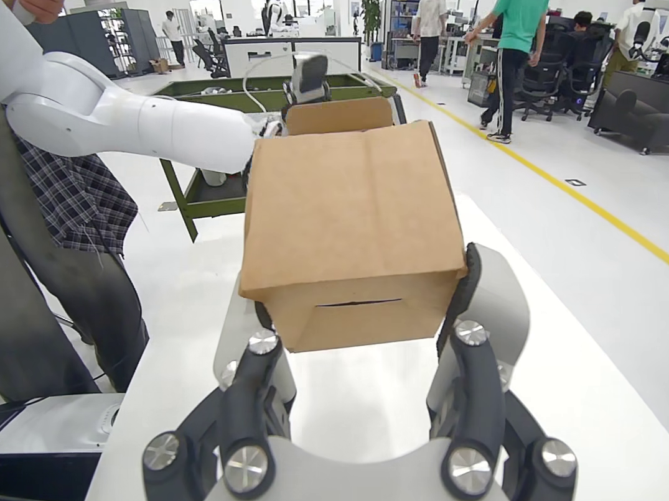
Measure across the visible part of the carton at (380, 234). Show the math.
Actual span ≈ 7.1 cm
Edges: (243, 250), (460, 225)
Span in the image = √((460 − 243)² + (250 − 225)²) = 218 px
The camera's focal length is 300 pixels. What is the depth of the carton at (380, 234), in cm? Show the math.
Depth = focal length × actual span ÷ span in the image = 300 × 7.1 ÷ 218 = 9.8 cm
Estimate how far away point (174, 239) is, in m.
1.82
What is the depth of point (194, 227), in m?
1.03
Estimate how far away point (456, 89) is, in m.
5.41
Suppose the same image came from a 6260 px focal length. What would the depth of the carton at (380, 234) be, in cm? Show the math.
Depth = focal length × actual span ÷ span in the image = 6260 × 7.1 ÷ 218 = 203.9 cm
